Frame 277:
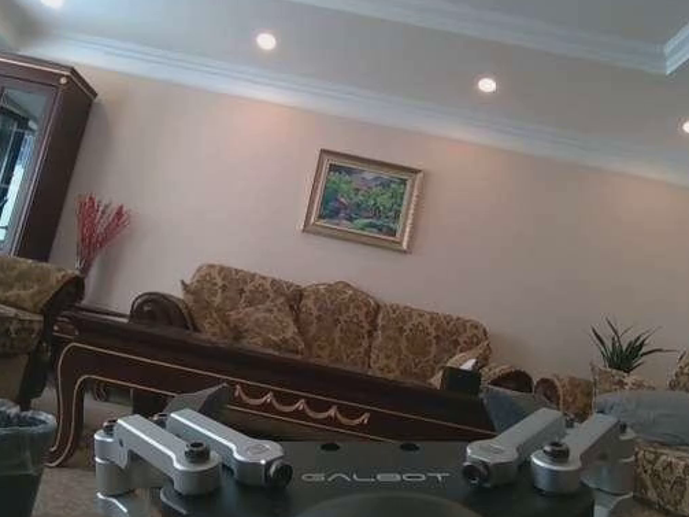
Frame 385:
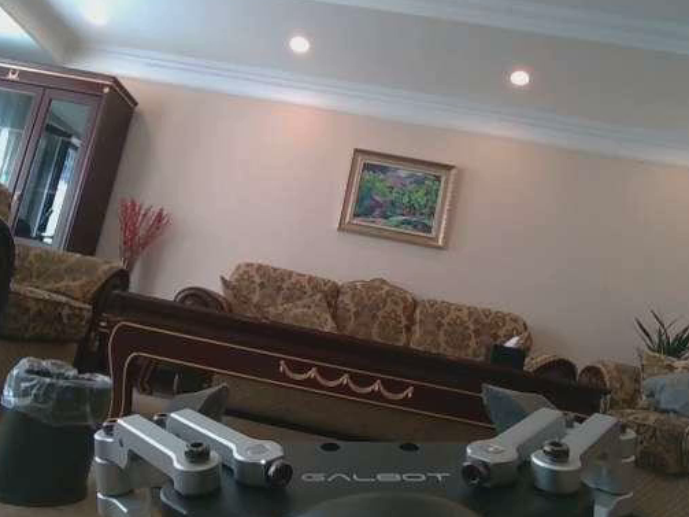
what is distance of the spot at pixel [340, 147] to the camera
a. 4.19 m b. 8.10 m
a
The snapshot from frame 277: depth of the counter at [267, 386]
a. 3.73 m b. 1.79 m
b
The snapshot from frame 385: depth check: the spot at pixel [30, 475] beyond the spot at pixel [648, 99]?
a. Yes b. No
b
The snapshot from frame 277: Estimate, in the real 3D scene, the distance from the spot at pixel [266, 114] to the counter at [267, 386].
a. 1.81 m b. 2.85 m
b
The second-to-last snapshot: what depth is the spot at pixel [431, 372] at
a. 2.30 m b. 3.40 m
b
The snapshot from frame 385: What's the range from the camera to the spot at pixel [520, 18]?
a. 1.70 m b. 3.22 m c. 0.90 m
b
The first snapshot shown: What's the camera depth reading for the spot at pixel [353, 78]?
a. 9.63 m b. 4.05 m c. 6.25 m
b
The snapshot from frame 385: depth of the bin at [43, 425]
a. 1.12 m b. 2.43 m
a
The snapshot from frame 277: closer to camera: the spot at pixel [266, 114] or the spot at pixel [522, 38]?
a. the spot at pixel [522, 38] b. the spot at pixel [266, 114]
a
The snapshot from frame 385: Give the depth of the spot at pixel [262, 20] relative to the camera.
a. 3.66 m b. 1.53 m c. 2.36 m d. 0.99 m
a
